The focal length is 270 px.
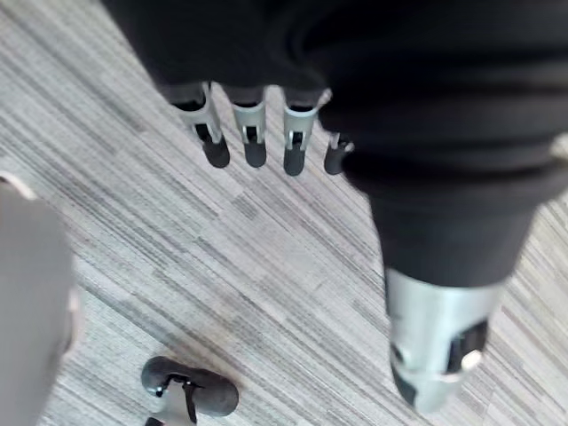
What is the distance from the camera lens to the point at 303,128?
0.17m

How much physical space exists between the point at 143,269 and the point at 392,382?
620 millimetres

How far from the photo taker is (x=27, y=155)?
19.54 inches

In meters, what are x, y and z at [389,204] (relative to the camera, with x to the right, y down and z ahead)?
(0.030, -0.005, 0.083)

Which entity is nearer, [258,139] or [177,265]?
[258,139]

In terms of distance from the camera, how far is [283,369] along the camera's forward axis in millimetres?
578

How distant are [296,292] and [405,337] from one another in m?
0.52

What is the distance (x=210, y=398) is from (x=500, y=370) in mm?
772

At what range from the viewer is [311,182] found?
2.123ft

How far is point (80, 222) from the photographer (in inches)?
20.06

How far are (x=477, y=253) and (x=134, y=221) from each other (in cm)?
58.6

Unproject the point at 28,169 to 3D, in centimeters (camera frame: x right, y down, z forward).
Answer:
(-48.6, -9.5, 49.5)

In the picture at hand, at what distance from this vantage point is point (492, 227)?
74mm

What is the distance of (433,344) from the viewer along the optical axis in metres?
0.09

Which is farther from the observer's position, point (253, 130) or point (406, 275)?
point (253, 130)

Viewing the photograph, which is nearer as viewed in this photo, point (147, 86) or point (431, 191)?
point (431, 191)

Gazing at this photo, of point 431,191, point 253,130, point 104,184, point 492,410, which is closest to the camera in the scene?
point 431,191

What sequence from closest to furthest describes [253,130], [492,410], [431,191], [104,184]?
[431,191] → [253,130] → [104,184] → [492,410]

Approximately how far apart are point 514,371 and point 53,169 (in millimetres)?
1228

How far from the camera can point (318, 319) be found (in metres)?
0.61

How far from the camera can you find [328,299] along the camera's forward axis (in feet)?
2.05

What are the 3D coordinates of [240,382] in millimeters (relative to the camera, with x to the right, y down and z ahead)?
(-105, 332, 553)

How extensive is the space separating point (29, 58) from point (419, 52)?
0.76 meters
